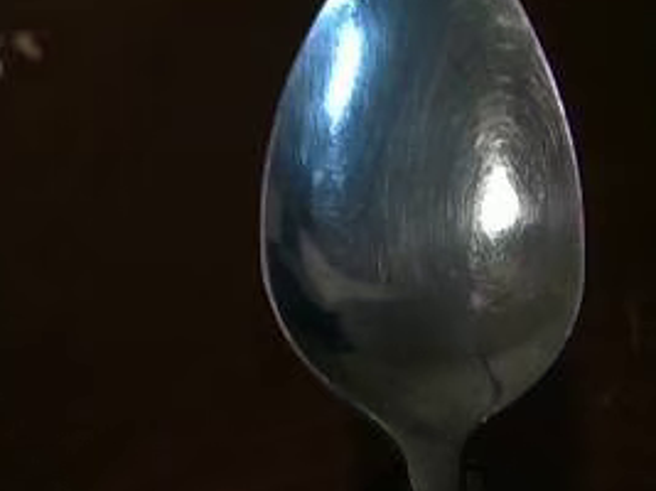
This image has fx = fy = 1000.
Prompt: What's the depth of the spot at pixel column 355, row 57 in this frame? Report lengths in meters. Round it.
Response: 0.13 m

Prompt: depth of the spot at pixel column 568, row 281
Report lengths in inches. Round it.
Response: 5 in

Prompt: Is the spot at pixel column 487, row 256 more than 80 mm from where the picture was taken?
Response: yes

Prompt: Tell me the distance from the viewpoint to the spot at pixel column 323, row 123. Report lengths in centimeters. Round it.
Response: 13 cm

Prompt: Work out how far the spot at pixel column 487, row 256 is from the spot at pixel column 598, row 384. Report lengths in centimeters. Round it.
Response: 6 cm

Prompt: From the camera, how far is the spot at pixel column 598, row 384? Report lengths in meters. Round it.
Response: 0.17 m

